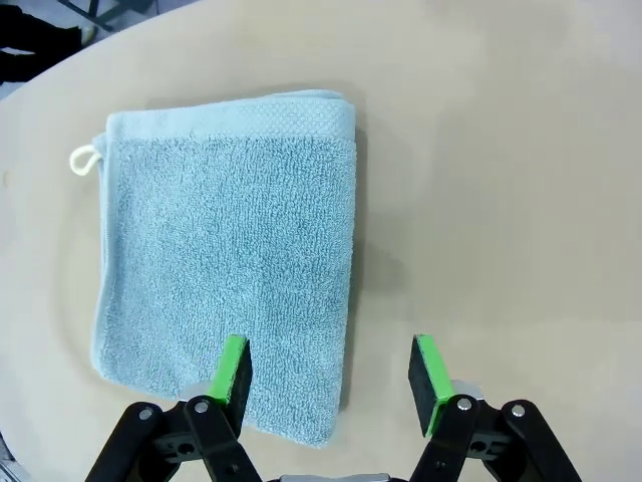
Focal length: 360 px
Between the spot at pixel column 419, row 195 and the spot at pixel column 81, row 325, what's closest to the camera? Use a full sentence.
When the spot at pixel column 419, row 195 and the spot at pixel column 81, row 325 are compared by distance to the camera, the closer is the spot at pixel column 419, row 195.
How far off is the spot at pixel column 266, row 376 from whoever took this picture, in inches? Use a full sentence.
The spot at pixel column 266, row 376 sits 7.2 in from the camera.
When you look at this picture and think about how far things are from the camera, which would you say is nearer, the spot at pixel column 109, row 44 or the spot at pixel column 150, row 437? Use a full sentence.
Of the spot at pixel column 109, row 44 and the spot at pixel column 150, row 437, nearest the camera position is the spot at pixel column 150, row 437.
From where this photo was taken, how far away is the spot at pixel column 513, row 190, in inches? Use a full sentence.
The z-distance from the camera to the spot at pixel column 513, row 190 is 6.1 in.
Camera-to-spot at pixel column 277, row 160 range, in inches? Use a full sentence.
The camera is separated from the spot at pixel column 277, row 160 by 6.6 in.
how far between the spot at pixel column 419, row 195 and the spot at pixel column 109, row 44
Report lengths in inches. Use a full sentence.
The straight-line distance between the spot at pixel column 419, row 195 and the spot at pixel column 109, row 44 is 10.1 in.
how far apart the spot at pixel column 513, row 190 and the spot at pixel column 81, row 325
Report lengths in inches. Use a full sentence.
The spot at pixel column 513, row 190 and the spot at pixel column 81, row 325 are 12.9 in apart.
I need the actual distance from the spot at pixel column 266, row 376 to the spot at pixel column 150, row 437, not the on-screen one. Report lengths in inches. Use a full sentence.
A straight line from the spot at pixel column 266, row 376 to the spot at pixel column 150, row 437 would be 3.9 in long.
